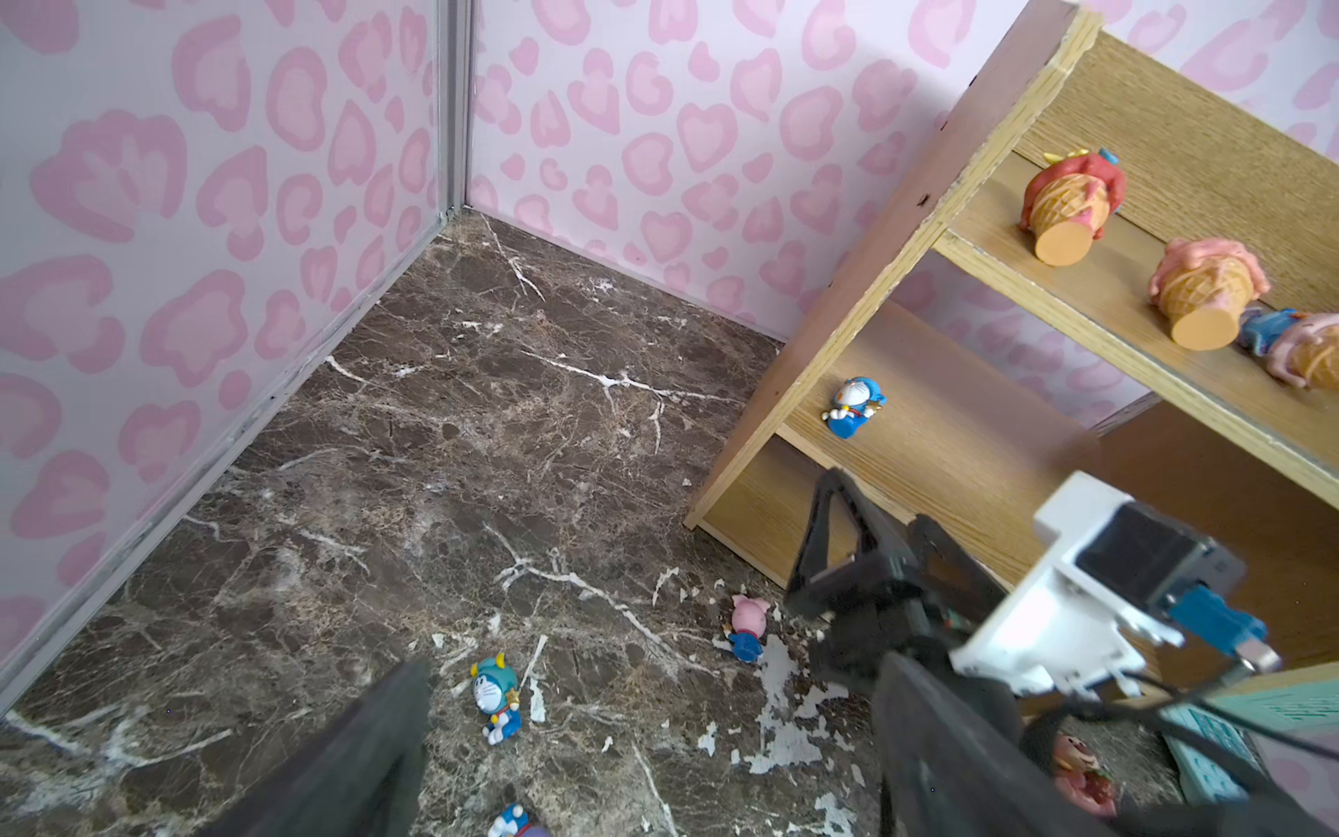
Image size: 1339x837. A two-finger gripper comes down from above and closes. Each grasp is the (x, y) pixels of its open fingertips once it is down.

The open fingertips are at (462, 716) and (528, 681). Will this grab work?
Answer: Yes

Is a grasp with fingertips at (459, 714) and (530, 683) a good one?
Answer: Yes

